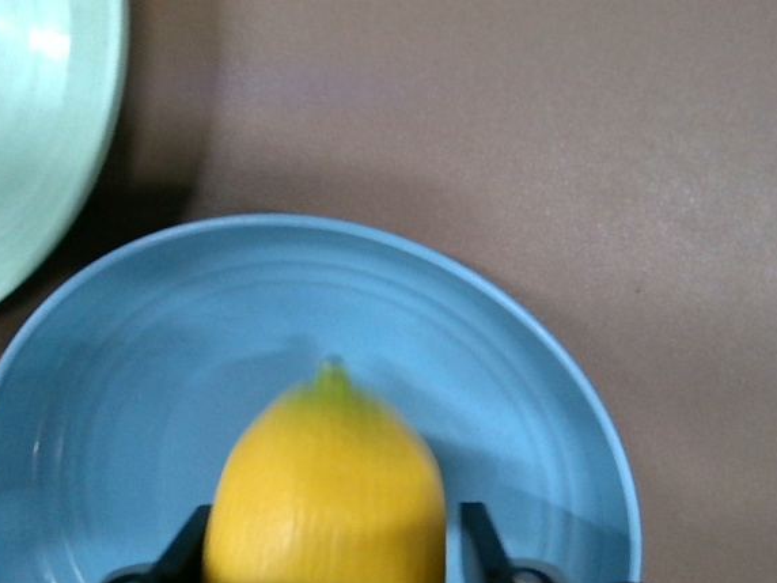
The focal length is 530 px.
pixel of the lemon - (326,523)
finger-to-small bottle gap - No small bottle in view.
